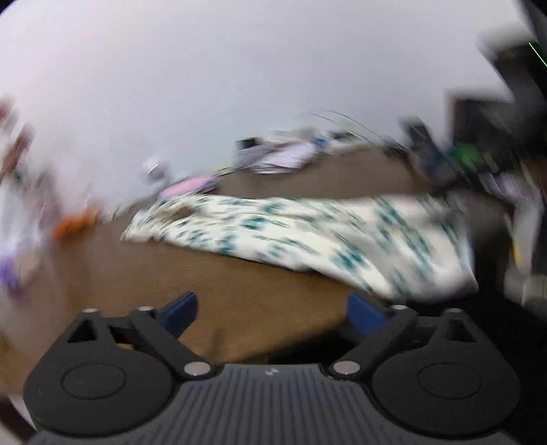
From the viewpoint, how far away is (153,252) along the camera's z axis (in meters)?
0.39

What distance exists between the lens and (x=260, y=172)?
683 mm

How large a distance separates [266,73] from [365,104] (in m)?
0.43

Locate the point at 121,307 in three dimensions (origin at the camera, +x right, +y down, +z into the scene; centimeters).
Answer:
(-18.8, 9.6, 26.4)

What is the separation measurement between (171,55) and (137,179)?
0.47 metres

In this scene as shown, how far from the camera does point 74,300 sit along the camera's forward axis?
297mm

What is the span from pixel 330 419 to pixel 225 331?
17.8 cm

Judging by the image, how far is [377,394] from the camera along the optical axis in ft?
0.15

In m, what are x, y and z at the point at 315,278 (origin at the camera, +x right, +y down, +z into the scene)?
(0.040, 0.047, 0.242)

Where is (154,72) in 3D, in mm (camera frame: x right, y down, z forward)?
(-421, -557, 701)

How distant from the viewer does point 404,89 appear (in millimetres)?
919

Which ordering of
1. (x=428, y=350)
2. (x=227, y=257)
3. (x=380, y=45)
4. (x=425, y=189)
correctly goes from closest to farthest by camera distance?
1. (x=428, y=350)
2. (x=227, y=257)
3. (x=425, y=189)
4. (x=380, y=45)

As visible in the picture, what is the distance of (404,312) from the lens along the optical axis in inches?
3.37

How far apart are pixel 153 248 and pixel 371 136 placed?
943 millimetres

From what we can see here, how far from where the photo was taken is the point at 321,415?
42 mm

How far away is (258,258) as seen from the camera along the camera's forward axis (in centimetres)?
28.4

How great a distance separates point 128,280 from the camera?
323 millimetres

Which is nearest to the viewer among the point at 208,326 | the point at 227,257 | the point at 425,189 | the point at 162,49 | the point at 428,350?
the point at 428,350

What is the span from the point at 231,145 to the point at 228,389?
0.90 metres

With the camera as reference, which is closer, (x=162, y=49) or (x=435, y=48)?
(x=162, y=49)

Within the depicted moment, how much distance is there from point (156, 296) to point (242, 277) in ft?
0.35

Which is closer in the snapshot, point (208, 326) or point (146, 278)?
point (208, 326)

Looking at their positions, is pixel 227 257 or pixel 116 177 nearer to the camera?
pixel 227 257
